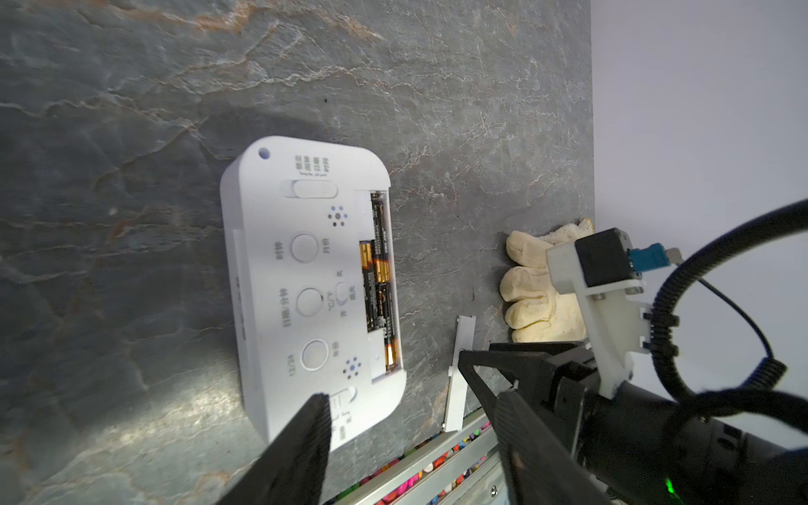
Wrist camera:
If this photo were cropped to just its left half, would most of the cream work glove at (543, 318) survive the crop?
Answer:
No
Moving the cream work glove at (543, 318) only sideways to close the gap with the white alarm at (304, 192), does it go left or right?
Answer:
Left
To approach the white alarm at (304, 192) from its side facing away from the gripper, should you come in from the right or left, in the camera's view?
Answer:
Left
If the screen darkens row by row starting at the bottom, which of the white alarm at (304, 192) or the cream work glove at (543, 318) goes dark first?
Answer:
The cream work glove
